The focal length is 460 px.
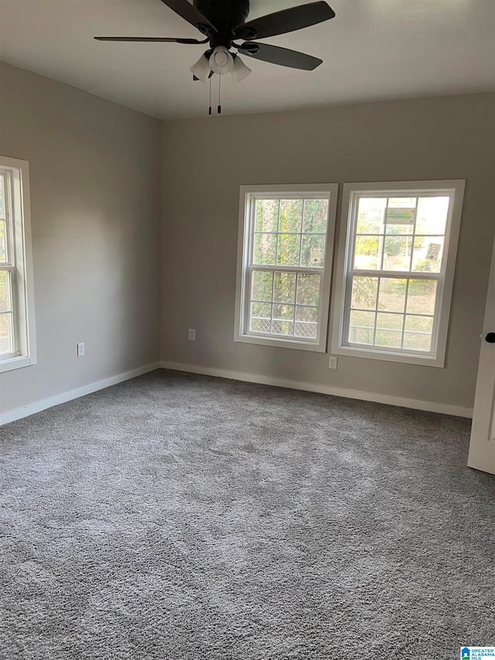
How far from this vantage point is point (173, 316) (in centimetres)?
496

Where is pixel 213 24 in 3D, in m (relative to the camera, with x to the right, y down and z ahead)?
(-0.17, -1.47, 2.20)

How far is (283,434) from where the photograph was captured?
3.39 meters

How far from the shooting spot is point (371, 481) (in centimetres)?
275

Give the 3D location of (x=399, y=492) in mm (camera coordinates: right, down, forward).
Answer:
(878, 938, 2639)

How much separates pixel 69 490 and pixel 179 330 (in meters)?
2.59

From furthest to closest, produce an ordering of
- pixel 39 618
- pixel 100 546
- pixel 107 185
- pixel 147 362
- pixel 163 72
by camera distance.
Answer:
pixel 147 362
pixel 107 185
pixel 163 72
pixel 100 546
pixel 39 618

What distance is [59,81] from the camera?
3.52 metres

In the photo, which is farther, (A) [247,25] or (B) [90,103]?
(B) [90,103]

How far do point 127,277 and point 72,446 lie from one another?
1.93 meters

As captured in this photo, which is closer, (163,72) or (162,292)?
(163,72)

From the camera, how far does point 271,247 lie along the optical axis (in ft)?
14.6

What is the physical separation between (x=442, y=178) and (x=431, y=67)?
92cm

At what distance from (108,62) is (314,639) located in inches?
137

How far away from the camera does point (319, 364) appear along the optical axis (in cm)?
435

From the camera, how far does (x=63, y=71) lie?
10.9ft

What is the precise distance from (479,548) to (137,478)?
183cm

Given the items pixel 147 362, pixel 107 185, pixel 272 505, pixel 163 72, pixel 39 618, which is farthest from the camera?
pixel 147 362

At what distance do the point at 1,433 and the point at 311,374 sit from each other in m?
2.64

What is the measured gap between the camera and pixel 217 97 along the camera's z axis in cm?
377

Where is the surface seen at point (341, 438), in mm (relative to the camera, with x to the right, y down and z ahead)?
(690, 795, 3354)

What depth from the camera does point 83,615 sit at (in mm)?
1689
